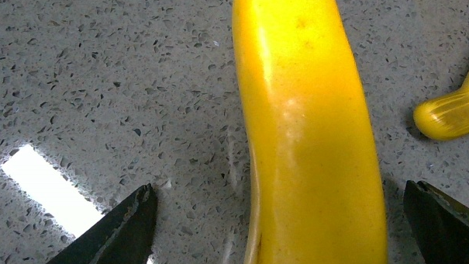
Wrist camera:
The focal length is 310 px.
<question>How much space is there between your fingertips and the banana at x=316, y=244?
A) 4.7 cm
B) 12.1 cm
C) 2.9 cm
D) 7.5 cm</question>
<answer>C) 2.9 cm</answer>
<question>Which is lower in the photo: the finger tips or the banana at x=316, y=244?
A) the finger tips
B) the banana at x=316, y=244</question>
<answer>B) the banana at x=316, y=244</answer>
